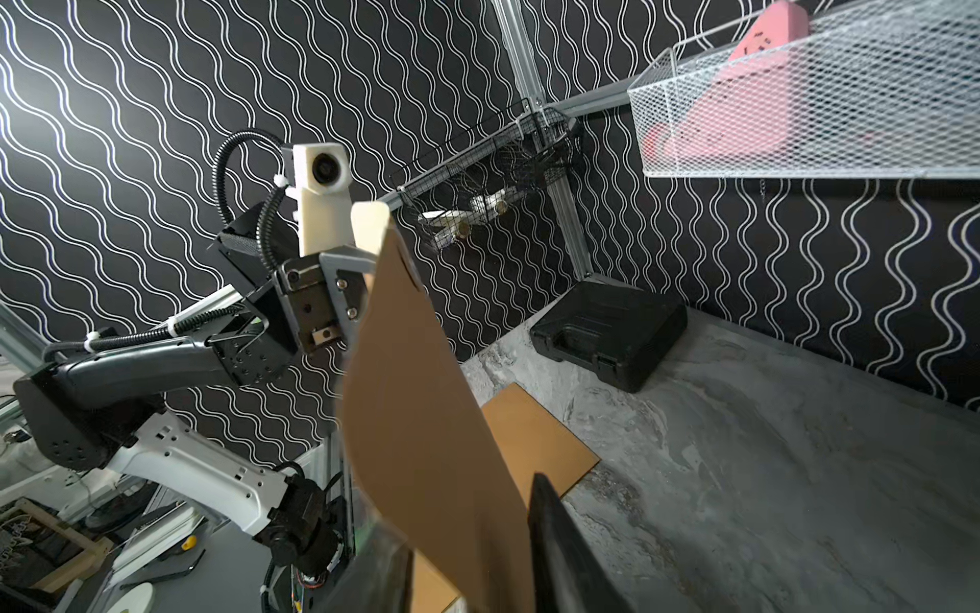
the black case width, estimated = 23 cm
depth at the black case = 61 cm
